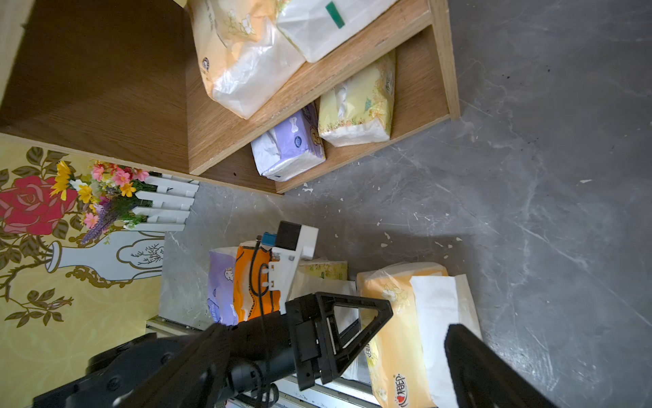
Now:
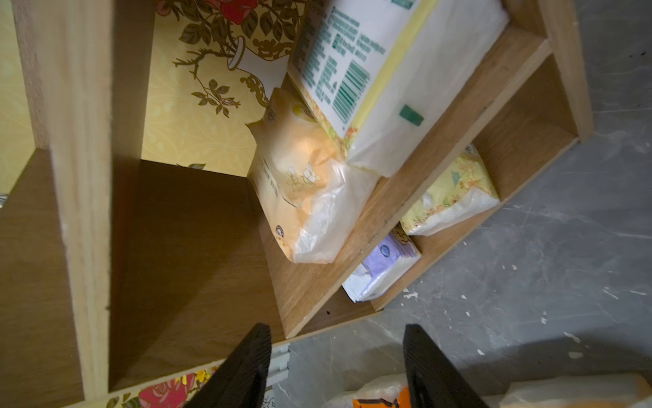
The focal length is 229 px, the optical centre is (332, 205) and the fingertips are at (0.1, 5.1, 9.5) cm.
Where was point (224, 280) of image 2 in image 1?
[136, 98]
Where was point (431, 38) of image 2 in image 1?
out of view
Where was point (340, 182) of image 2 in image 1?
[269, 43]
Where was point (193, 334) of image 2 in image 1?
[93, 126]
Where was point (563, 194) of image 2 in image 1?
[426, 150]
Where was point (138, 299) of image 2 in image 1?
[31, 65]
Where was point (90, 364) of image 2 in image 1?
out of view
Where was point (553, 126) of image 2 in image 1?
[442, 99]
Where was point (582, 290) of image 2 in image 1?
[404, 211]
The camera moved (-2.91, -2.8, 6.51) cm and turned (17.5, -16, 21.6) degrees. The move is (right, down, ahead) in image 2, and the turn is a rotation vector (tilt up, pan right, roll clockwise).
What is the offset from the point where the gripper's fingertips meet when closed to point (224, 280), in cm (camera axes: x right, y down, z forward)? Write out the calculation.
In image 1: (136, 98)
Lens distortion: small, but non-square pixels can throw off triangulation
Depth by eye ≈ 25.7 cm
Right of the camera ≈ -12.2 cm
Down from the camera ≈ 7.9 cm
Offset = (right, down, depth) - fingertips = (-12.2, 7.9, 25.7) - (0.1, 5.1, 9.5) = (-12.3, 2.8, 16.2) cm
Would closing now pinch that exact spot? no
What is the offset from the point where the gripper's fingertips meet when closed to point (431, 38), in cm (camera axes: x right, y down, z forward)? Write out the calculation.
In image 1: out of view, so can't triangulate
Depth by eye ≈ 10.0 cm
Right of the camera ≈ 4.3 cm
Down from the camera ≈ -6.8 cm
Offset = (right, down, depth) - fingertips = (4.3, -6.8, 10.0) - (0.1, 5.1, 9.5) = (4.2, -11.9, 0.5) cm
Would closing now pinch that exact spot? no
